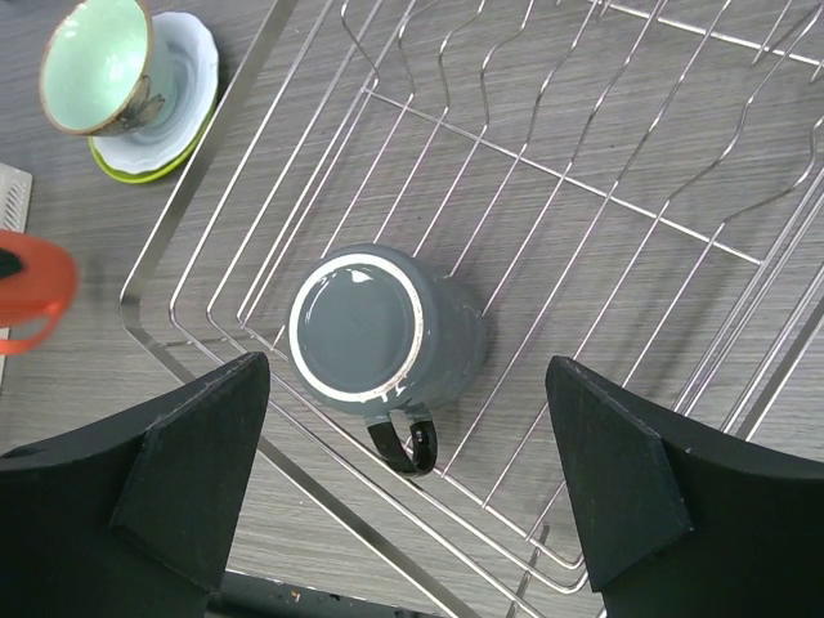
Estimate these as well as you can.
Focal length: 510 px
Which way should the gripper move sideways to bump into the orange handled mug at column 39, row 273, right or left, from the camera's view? Left
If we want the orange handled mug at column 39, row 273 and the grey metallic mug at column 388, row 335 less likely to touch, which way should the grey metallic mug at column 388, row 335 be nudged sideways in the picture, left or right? Right
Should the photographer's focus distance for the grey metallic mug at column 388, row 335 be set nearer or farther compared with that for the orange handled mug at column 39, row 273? Nearer
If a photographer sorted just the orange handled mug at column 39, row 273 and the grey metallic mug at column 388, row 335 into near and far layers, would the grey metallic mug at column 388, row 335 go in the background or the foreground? The foreground
